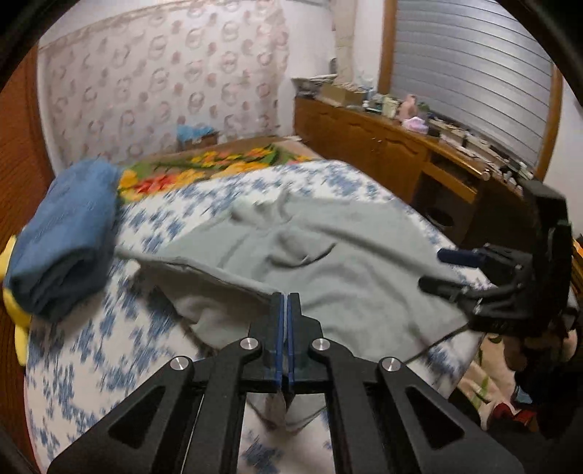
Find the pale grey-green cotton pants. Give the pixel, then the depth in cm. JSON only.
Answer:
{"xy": [328, 255], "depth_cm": 26.3}

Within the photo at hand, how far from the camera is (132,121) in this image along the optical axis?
4.390 ft

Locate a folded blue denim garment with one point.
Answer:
(61,237)

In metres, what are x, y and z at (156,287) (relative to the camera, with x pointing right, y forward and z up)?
(-0.146, 0.222, -0.047)

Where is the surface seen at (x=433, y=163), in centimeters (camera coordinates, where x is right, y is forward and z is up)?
(84.2, 103.6, 46.8)

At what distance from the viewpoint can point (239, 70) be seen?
4.897 feet

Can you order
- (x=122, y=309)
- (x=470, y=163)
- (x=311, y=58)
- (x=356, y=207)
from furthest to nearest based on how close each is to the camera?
1. (x=311, y=58)
2. (x=470, y=163)
3. (x=356, y=207)
4. (x=122, y=309)

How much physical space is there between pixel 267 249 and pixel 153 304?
15.0cm

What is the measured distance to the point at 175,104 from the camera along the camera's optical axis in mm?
1453

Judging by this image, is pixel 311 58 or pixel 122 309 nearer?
pixel 122 309

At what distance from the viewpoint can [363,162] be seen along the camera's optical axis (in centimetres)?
148.3

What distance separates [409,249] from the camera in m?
0.286

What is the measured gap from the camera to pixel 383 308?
22.1 cm

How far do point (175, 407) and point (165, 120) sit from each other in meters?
2.075

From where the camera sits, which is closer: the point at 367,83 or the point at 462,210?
the point at 462,210

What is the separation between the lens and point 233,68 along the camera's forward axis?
1.458 meters

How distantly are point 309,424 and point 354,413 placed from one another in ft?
0.440

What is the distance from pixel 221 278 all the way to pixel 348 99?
183.6 cm

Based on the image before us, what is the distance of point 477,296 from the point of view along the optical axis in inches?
4.69
